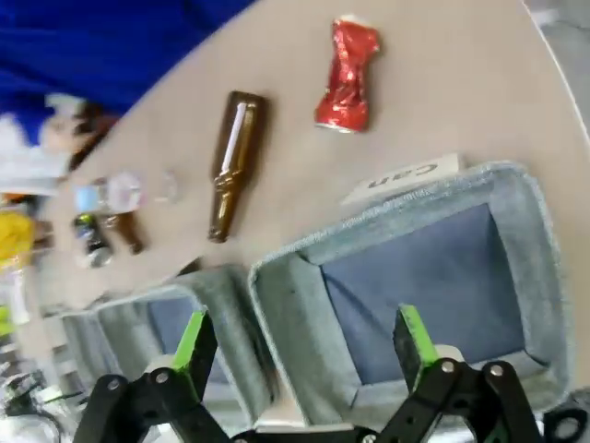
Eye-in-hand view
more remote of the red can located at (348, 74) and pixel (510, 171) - The red can located at (348, 74)
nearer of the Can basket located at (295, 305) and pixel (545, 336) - Pixel (545, 336)
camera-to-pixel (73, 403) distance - 1619 millimeters
